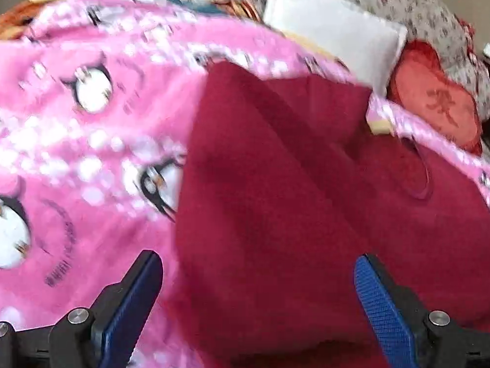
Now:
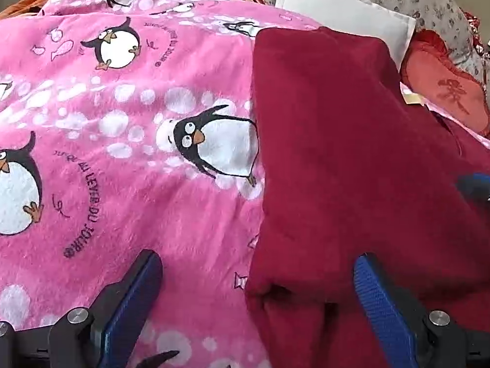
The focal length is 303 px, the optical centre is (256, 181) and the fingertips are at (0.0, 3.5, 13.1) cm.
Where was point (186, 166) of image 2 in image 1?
[148, 209]
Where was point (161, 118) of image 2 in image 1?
[128, 164]
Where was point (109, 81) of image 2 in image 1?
[84, 125]
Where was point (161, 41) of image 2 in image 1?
[131, 84]
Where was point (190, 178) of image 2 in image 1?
[151, 220]
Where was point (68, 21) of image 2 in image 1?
[50, 54]
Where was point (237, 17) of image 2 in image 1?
[210, 45]
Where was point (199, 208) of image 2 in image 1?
[158, 246]
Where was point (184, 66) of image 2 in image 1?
[150, 112]
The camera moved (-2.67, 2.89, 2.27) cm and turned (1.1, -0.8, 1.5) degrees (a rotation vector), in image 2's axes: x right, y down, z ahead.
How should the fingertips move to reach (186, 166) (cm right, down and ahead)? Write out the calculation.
Same point in image 1: (148, 209)
Lens distortion: small
With the camera's turn undone = (148, 209) rotated by (-1.1, 0.8, -1.5) degrees = (153, 217)
Parallax in y = 217 - 166 = 51 px
Pixels from centre = 217 - 181 = 36 px
Depth = (focal length * move down - pixels from centre * move ahead) / parallax = (303 * 2.89 - 36 * 2.27) / 51 = (875.67 - 81.72) / 51 = 793.95 / 51 = 15.6 cm
Right of the camera = (x - centre x) * depth / focal length = (186 - 256) * 15.6 / 303 = -3.6 cm
Down from the camera = (y - centre y) * depth / focal length = (166 - 181) * 15.6 / 303 = -0.8 cm
Offset = (right, down, depth) - fingertips = (-3.6, -0.8, 15.6) - (0.0, 3.5, 13.1) = (-3.6, -4.3, 2.5) cm
Would closing now pinch that exact spot? no
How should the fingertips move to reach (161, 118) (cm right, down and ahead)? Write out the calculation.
Same point in image 1: (128, 164)
Lens distortion: small
With the camera's turn undone = (128, 164) rotated by (-1.1, 0.8, -1.5) degrees = (133, 173)
Parallax in y = 173 - 118 = 55 px
Pixels from centre = 173 - 181 = -8 px
Depth = (focal length * move down - pixels from centre * move ahead) / parallax = (303 * 2.89 - (-8) * 2.27) / 55 = (875.67 - (-18.16)) / 55 = 893.83 / 55 = 16.3 cm
Right of the camera ≈ -5.4 cm
Down from the camera ≈ -3.5 cm
Offset = (right, down, depth) - fingertips = (-5.4, -3.5, 16.3) - (0.0, 3.5, 13.1) = (-5.4, -7.0, 3.2) cm
Would closing now pinch that exact spot? no
